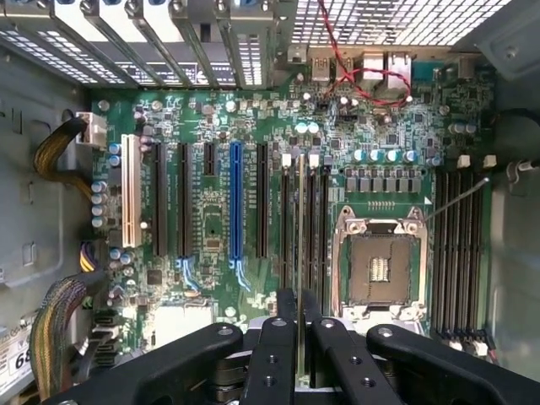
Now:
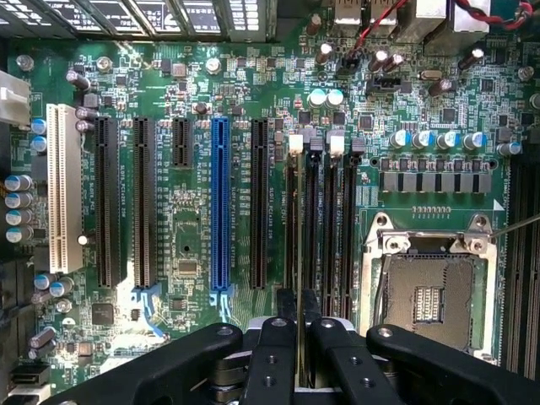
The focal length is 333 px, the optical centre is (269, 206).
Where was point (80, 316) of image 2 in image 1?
[139, 279]
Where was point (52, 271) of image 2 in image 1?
[124, 246]
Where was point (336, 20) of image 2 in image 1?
[313, 78]
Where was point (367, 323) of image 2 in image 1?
[337, 283]
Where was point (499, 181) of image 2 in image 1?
[428, 184]
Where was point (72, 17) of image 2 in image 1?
[134, 74]
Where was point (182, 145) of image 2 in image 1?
[210, 161]
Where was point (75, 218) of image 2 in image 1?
[138, 211]
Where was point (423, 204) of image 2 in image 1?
[375, 200]
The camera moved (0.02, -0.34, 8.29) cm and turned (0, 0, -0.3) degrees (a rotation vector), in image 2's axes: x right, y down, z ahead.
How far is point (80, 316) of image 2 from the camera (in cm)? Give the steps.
Same point in image 1: (139, 279)
Lens distortion: small
Corrected for the turn = (139, 279) rotated by (0, 0, 0.3) degrees = (139, 278)
Shift in x = 139 - 80 = 59 px
Pixels from centre = 139 - 269 = -130 px
Depth = (focal length · move right - pixels from centre · move ahead) / shift = (333 · 0.02 - (-130) · 8.29) / 59 = (6.66 - (-1077.7)) / 59 = 1084.36 / 59 = 18.4 cm
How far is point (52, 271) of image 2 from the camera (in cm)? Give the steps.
Same point in image 1: (124, 246)
Lens distortion: small
Corrected for the turn = (124, 246) rotated by (0, 0, 0.3) degrees = (124, 245)
Shift in x = 124 - 52 = 72 px
Pixels from centre = 124 - 269 = -145 px
Depth = (focal length · move right - pixels from centre · move ahead) / shift = (333 · 0.02 - (-145) · 8.29) / 72 = (6.66 - (-1202.05)) / 72 = 1208.71 / 72 = 16.8 cm
